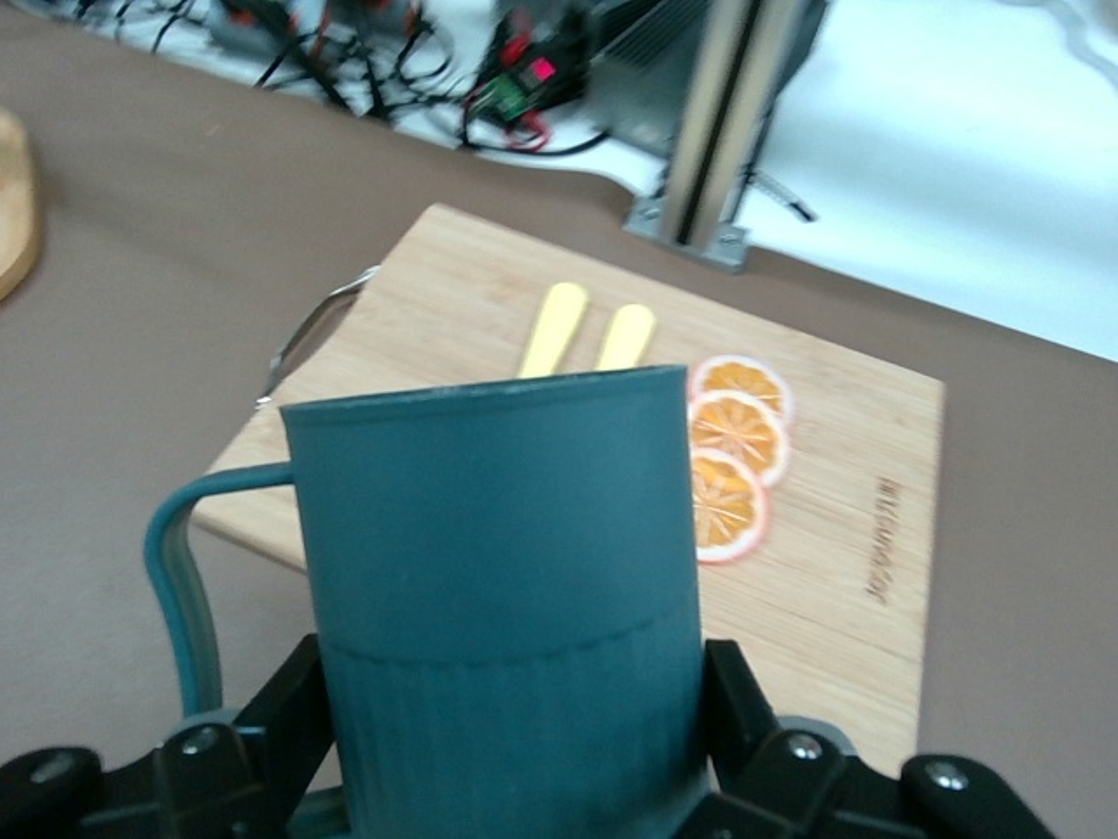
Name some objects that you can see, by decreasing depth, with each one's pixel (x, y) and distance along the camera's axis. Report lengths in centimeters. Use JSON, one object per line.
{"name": "yellow-handled utensil", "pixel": [565, 305], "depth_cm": 38.4}
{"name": "yellow-handled utensil", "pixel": [631, 327], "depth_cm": 37.9}
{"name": "orange slice", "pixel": [759, 380], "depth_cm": 37.1}
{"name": "orange slice", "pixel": [736, 423], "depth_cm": 34.7}
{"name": "orange slice", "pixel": [731, 504], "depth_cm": 32.2}
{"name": "wooden cutting board", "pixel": [828, 614], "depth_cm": 30.1}

